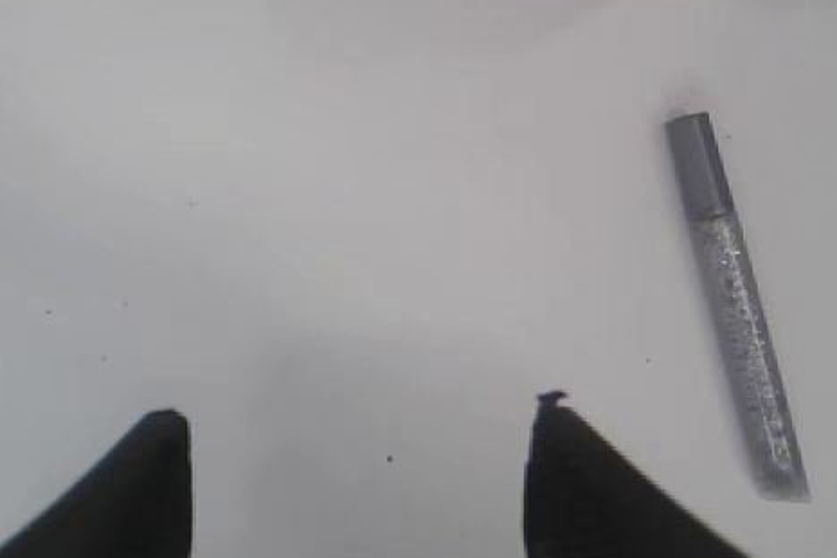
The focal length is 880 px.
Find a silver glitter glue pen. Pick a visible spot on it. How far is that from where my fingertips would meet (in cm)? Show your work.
Where the fingertips would meet: pixel (361, 472), depth ≈ 12.0 cm
Silver glitter glue pen: pixel (717, 236), depth ≈ 27.6 cm
Ahead = object depth - fingertip depth = 27.6 - 12.0 = 15.6 cm
Right of the fingertips ≈ 11.3 cm
Down from the fingertips ≈ -3.3 cm
Distance = sqrt(ahead^2 + right^2 + down^2) = sqrt(15.6^2 + 11.3^2 + (-3.3)^2) = 19.5 cm
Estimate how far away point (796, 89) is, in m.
0.288
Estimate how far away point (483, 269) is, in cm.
27.3
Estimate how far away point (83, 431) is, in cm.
25.7
